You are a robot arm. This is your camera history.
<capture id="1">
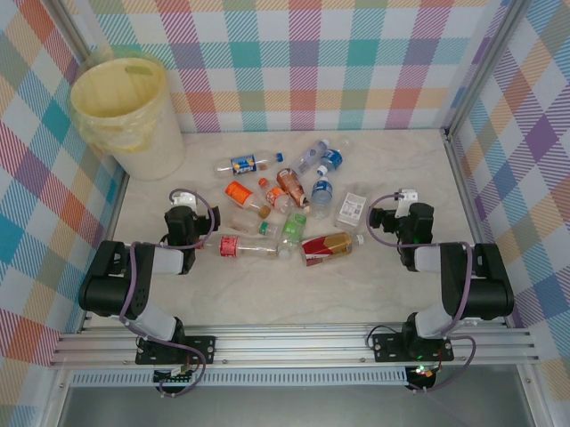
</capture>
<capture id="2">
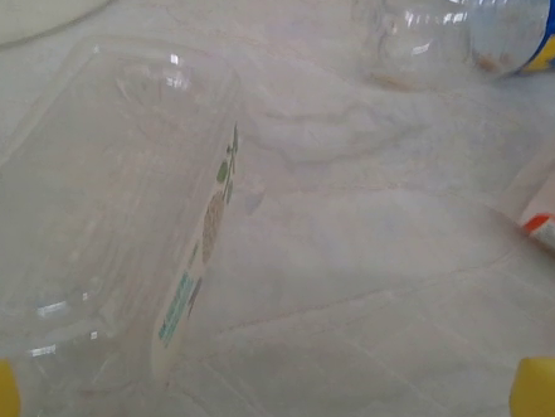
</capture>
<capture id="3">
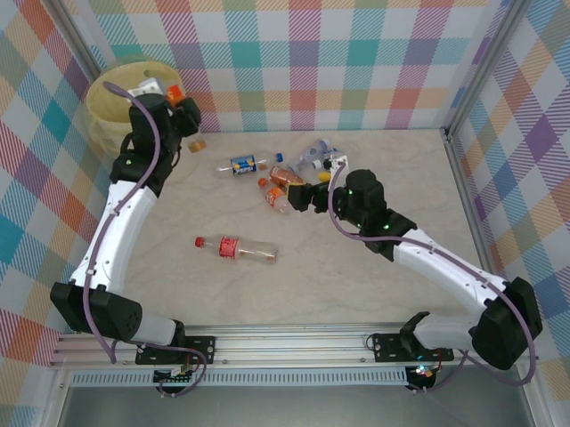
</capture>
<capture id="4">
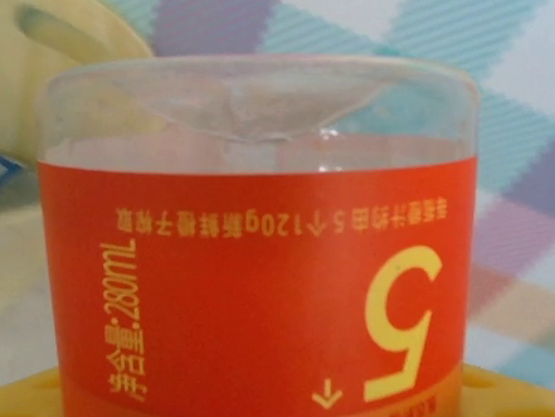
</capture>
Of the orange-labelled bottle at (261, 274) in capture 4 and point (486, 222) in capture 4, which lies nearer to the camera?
The orange-labelled bottle at (261, 274) in capture 4
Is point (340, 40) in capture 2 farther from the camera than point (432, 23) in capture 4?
No
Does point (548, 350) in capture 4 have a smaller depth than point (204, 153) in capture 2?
No
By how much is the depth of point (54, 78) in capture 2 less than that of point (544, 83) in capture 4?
17.5cm
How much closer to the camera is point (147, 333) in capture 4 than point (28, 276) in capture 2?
11.4cm
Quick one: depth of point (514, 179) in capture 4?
46.1cm
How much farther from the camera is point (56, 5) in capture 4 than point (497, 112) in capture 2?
13.5cm
